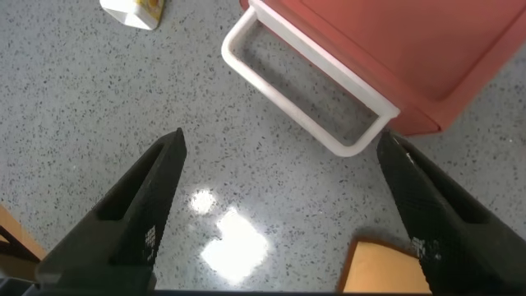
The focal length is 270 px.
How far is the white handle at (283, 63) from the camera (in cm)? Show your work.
Real size ≈ 14.8 cm
Edges: (235, 24), (373, 137)
Size in pixels = √((373 - 235)² + (137 - 24)²) = 178 px
Distance from the camera = focal length × real size / size in pixels = 270 × 14.8 / 178 = 22.4 cm
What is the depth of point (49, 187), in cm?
29.8
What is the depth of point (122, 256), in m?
0.07
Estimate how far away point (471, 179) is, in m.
0.24
